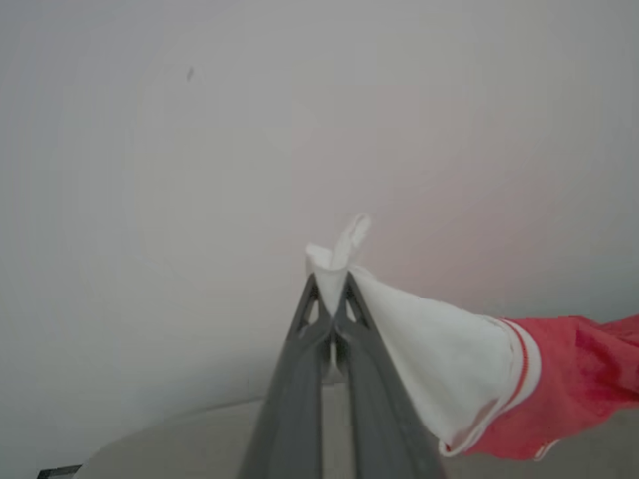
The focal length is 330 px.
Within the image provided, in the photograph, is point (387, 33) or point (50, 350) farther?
point (50, 350)

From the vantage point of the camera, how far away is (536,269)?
439 millimetres

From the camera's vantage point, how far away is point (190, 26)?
28.8cm

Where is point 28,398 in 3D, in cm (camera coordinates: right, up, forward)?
(-46.4, -25.3, 51.9)

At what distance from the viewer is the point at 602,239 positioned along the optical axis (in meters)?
0.425

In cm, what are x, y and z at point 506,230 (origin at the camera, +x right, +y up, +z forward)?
(24.3, 1.2, 41.0)

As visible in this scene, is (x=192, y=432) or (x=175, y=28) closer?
(x=175, y=28)

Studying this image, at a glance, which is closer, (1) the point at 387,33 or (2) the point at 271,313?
(1) the point at 387,33

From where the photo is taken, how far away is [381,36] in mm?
302

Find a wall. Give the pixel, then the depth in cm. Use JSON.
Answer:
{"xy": [108, 167], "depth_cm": 34.1}

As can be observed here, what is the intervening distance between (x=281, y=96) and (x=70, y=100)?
20.1 cm

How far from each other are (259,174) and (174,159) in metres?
0.088

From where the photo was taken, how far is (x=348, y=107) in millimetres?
328

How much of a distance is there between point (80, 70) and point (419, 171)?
0.354 metres

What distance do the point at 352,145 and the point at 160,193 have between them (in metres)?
0.216

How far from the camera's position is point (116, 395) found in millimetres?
523

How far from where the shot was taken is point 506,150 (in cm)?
35.9

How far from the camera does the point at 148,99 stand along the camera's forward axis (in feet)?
1.033
